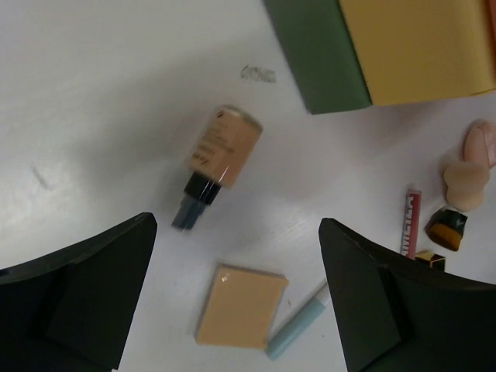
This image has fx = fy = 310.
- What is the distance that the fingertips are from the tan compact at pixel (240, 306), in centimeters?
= 13.5
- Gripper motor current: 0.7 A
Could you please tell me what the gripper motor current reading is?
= It is 0.7 A.
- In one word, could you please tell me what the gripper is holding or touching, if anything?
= Nothing
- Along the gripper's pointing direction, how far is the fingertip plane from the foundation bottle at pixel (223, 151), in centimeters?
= 7.0
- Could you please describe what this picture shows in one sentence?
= A dark two-fingered gripper is above a pale surface holding a small tan bottle with a black neck, a flat tan square, a light blue stick-like item, a green and yellow box-like object, and a few other small items.
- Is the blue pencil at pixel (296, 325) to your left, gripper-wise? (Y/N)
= N
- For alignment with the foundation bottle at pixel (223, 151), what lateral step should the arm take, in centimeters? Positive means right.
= -1.1
